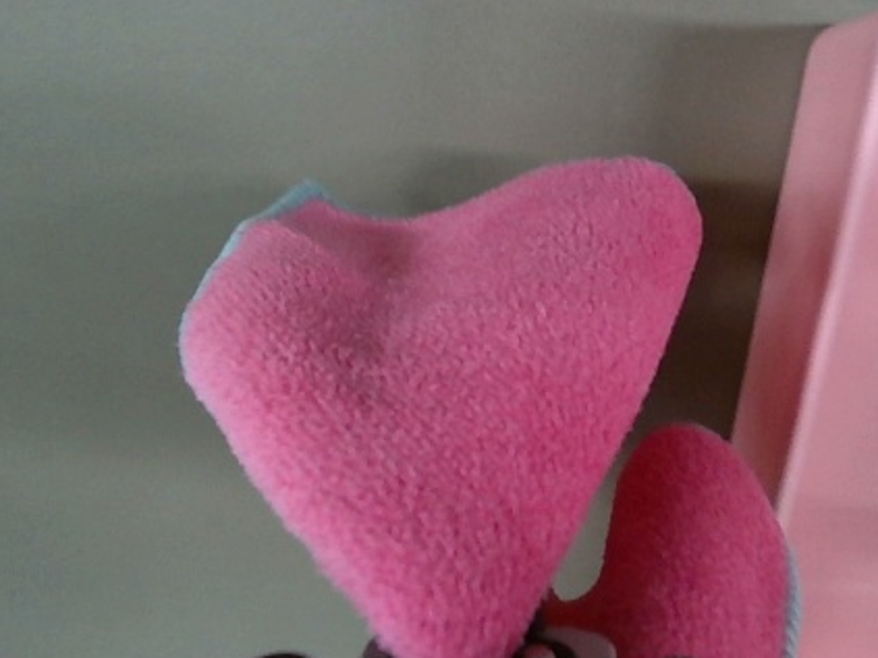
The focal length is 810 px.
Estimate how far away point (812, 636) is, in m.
0.37
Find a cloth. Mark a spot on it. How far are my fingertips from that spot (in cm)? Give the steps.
Where the fingertips would meet: at (506, 596), depth ≈ 16.4 cm
Cloth: at (459, 426), depth ≈ 13.2 cm
Forward = object depth - fingertip depth = 13.2 - 16.4 = -3.2 cm
Right of the fingertips ≈ -0.5 cm
Down from the fingertips ≈ -4.0 cm
Distance = sqrt(forward^2 + right^2 + down^2) = sqrt((-3.2)^2 + (-0.5)^2 + (-4.0)^2) = 5.1 cm
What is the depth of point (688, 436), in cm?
19.9
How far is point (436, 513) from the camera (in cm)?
12.2
